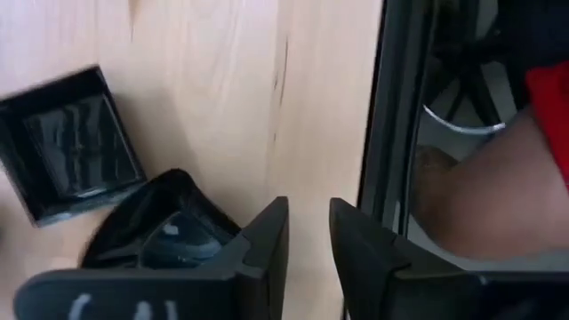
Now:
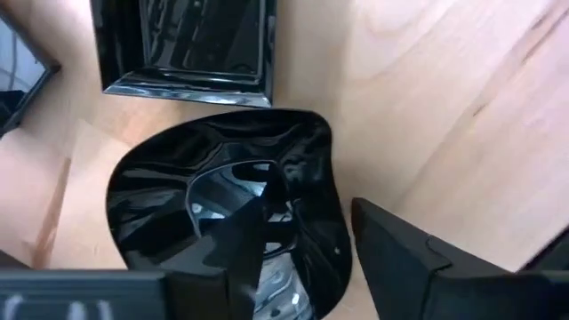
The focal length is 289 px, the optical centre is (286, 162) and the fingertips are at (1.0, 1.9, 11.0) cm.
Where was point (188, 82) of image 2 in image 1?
[95, 194]
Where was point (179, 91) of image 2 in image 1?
[91, 203]
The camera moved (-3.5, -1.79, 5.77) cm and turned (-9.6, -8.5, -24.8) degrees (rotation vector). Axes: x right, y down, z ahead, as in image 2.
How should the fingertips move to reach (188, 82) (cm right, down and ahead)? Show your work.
In image 1: (95, 194)
Lens distortion: small, but the shift is too small to rely on once the turn is undone
Estimated depth ≈ 10.2 cm
Right of the camera = (x − centre x) × depth / focal length = (188 − 286) × 10.2 / 289 = -3.5 cm
Down from the camera = (y − centre y) × depth / focal length = (82 − 162) × 10.2 / 289 = -2.8 cm
Offset = (right, down, depth) − fingertips = (-3.5, -2.8, 10.2) − (1.0, 1.9, 11.0) = (-4.5, -4.7, -0.8) cm
Between the fingers? no
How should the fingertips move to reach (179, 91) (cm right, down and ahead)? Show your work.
In image 1: (91, 203)
Lens distortion: small, but the shift is too small to rely on once the turn is undone
Estimated depth ≈ 9.8 cm
Right of the camera = (x − centre x) × depth / focal length = (179 − 286) × 9.8 / 289 = -3.6 cm
Down from the camera = (y − centre y) × depth / focal length = (91 − 162) × 9.8 / 289 = -2.4 cm
Offset = (right, down, depth) − fingertips = (-3.6, -2.4, 9.8) − (1.0, 1.9, 11.0) = (-4.6, -4.3, -1.2) cm
Between the fingers? no
